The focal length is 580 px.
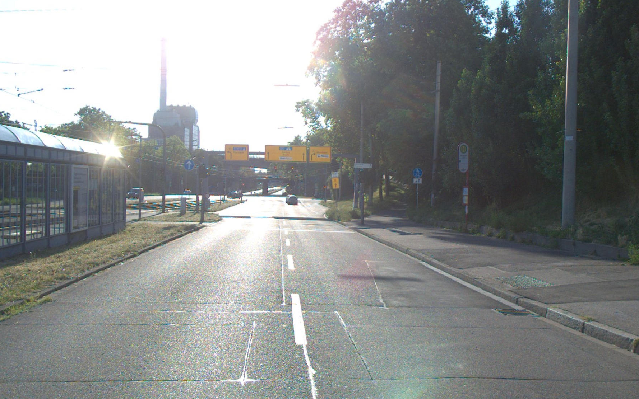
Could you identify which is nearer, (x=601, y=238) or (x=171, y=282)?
(x=171, y=282)

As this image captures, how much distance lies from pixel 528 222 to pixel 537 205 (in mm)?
5043

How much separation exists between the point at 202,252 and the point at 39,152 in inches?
184

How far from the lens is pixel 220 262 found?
13.1 metres

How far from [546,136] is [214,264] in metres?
15.6

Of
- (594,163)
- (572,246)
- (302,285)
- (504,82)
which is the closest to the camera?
(302,285)

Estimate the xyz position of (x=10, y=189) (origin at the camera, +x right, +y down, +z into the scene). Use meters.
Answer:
(-6.92, -0.21, 13.08)

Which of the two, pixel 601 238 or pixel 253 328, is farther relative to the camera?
pixel 601 238

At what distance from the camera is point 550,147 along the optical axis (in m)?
20.1

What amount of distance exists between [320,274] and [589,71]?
11.6 m

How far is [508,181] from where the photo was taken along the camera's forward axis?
84.9 feet

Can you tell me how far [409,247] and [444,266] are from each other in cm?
389

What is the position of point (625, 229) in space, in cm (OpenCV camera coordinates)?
(720, 67, 1355)

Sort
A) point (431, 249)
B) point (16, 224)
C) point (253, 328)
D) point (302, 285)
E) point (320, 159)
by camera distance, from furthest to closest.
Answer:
point (320, 159)
point (431, 249)
point (16, 224)
point (302, 285)
point (253, 328)

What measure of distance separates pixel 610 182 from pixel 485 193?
326 inches

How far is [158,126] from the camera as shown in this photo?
44.1 m

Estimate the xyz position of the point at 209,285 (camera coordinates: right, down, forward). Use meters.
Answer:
(-1.83, 1.36, 9.69)

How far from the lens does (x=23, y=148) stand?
44.9ft

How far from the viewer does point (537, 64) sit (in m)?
23.6

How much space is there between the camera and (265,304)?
8.20 metres

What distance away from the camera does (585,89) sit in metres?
17.9

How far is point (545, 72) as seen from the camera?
2071 centimetres

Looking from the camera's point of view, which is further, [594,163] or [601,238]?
[594,163]
